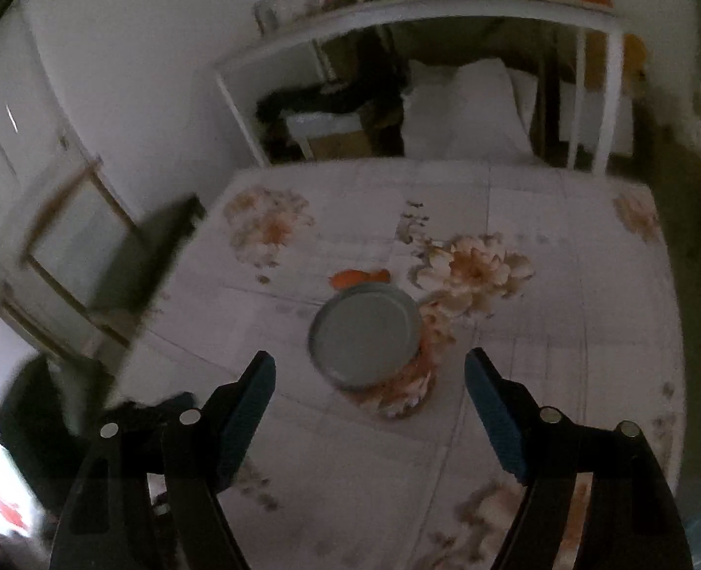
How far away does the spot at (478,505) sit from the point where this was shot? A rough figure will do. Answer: approximately 6 in
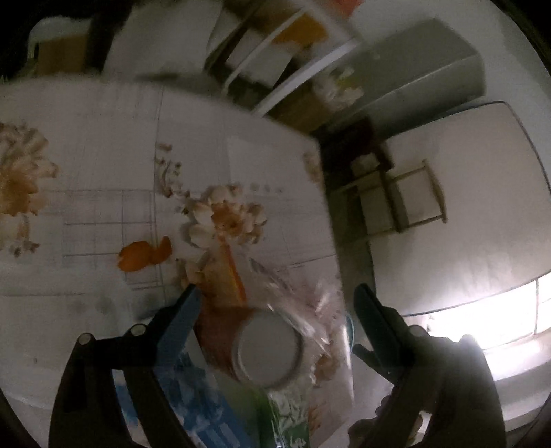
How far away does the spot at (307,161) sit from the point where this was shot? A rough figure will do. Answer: approximately 16 in
